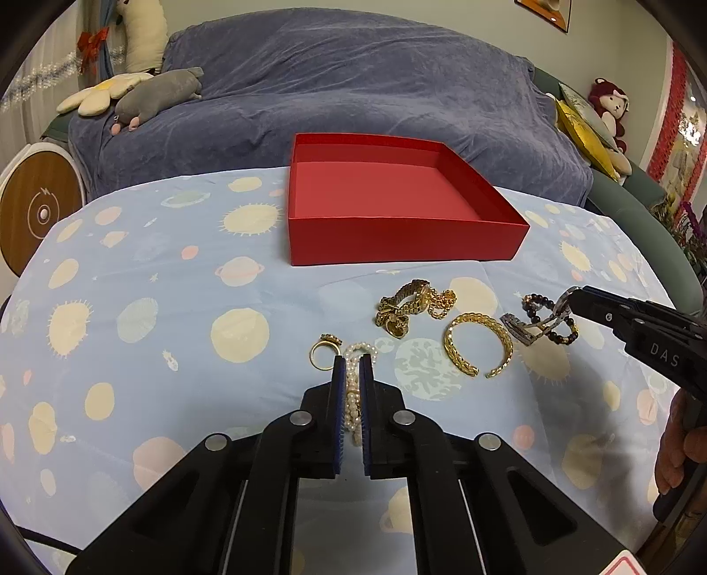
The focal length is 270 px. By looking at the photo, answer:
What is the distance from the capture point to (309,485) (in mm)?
125

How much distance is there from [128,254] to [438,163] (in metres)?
0.466

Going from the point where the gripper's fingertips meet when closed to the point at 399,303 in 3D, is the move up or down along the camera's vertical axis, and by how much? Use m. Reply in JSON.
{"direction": "up", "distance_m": 0.030}

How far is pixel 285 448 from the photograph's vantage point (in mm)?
65

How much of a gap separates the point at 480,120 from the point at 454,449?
3.817 ft

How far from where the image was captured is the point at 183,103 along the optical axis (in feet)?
2.462

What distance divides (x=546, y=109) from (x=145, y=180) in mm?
1928

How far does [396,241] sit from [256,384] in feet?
0.522

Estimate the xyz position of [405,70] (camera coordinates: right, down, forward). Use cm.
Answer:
(22.1, -98.8, 87.3)

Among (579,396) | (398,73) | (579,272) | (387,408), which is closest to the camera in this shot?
(387,408)

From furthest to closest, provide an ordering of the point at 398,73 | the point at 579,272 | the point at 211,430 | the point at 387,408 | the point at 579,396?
the point at 398,73
the point at 579,272
the point at 579,396
the point at 211,430
the point at 387,408

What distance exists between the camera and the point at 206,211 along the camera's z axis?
28.2cm

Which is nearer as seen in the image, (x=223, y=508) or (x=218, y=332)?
(x=223, y=508)

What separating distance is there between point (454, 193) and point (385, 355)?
0.289 m

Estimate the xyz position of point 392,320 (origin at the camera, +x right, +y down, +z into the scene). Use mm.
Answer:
(27, 16, 197)

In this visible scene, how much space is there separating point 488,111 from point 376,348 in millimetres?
1274

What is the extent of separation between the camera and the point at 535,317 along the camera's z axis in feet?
0.721

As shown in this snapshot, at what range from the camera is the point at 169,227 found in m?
0.259

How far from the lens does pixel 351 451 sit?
0.141 metres

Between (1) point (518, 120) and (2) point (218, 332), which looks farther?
(1) point (518, 120)

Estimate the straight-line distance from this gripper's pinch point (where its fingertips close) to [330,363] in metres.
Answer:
0.052

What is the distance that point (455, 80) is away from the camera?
0.921 metres

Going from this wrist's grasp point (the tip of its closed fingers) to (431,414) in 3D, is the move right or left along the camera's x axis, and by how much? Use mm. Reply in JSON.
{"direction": "right", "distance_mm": 49}

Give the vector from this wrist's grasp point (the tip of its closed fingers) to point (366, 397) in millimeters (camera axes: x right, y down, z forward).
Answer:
(4, 0, -39)

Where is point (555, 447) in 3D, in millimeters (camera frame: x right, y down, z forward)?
(150, 112, 141)

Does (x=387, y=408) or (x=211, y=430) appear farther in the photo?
(x=211, y=430)

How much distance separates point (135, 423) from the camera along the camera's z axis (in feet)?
0.412
